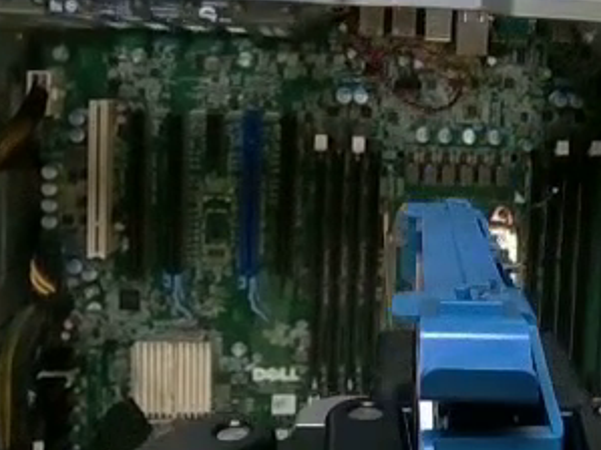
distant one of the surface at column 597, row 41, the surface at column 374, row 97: The surface at column 374, row 97
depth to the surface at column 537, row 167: 45.2 cm
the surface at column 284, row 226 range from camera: 45.5 cm
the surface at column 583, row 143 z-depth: 44.1 cm
